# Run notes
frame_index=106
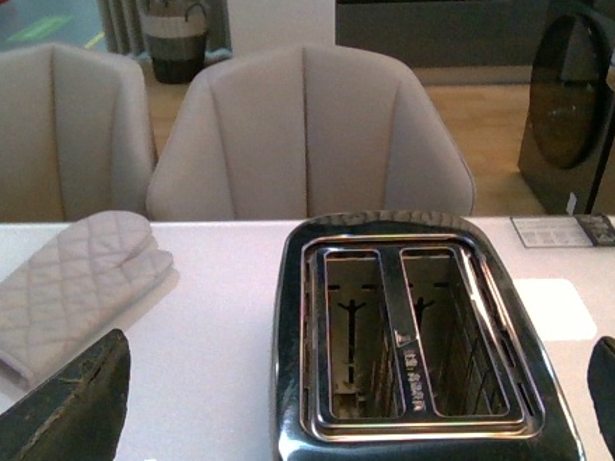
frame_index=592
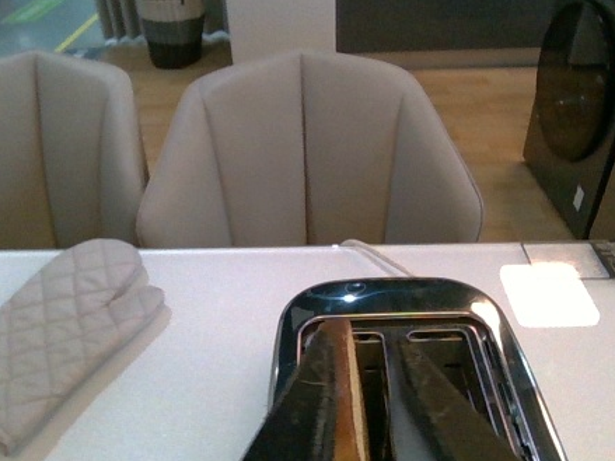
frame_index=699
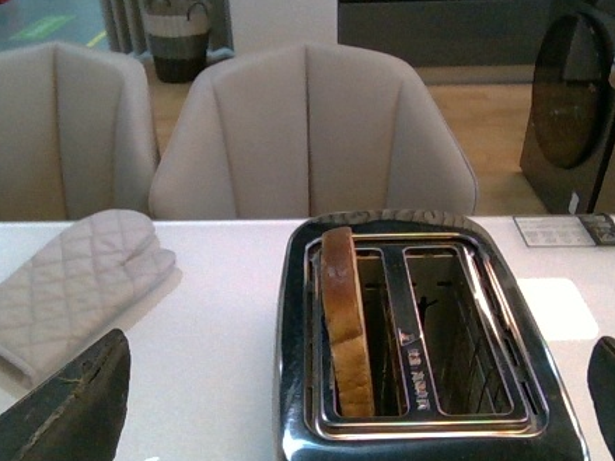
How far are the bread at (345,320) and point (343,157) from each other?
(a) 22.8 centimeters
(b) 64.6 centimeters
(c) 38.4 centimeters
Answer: (b)
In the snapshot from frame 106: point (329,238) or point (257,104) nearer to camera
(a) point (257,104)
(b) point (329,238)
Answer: (b)
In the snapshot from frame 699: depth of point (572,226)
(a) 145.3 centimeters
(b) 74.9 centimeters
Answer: (b)
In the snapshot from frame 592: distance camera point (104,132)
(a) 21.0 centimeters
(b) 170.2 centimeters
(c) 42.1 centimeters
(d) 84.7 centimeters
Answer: (d)
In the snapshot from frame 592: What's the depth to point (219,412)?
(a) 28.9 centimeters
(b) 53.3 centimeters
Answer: (b)
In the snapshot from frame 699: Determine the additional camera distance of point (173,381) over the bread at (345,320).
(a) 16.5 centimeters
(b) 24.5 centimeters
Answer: (b)
